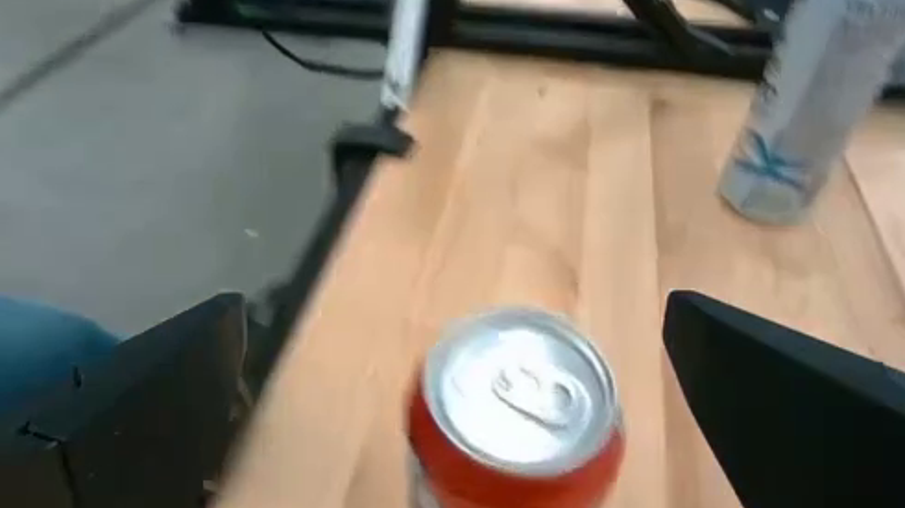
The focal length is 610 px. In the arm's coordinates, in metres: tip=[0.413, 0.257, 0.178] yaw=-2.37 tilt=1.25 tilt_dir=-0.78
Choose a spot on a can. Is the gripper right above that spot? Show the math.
Can: pixel (514, 418)
Going straight down, the gripper lands at: (458, 504)
Gap right in the image ~ 0.016 m
Gap up in the image ~ 0.016 m
Image right, in the arm's axes = (cos(yaw), sin(yaw)) = (cos(-2.37), sin(-2.37)) = (-0.717, -0.697)
Image up, in the arm's axes = (-sin(yaw), cos(yaw)) = (0.697, -0.717)
Move = gap right * image right + gap up * image up = 0.016 * (-0.717, -0.697) + 0.016 * (0.697, -0.717) = (0.000, -0.023) m
Goal = tip + move = (0.413, 0.257) + (0.000, -0.023) = (0.413, 0.234) m
Distance to move = sqrt(0.000**2 + (-0.023)**2) = 0.023 m
Lined up (within 0.02 m)? 0.023 >= 0.02, so no
